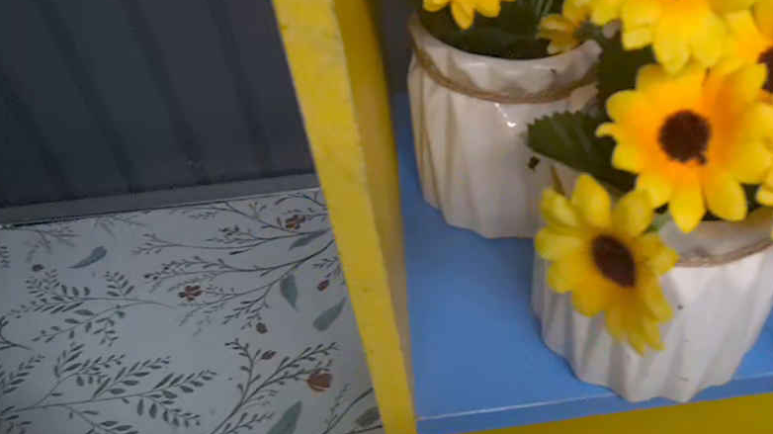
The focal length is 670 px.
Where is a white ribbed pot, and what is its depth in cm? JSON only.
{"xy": [475, 98], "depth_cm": 25.4}
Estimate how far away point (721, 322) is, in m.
0.217
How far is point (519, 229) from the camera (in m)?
0.294
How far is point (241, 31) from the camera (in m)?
0.485
